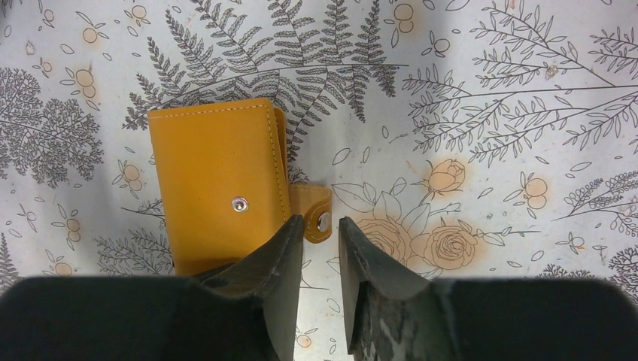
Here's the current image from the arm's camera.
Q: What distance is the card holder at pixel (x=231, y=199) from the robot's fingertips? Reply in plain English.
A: My estimate: 4.8 centimetres.
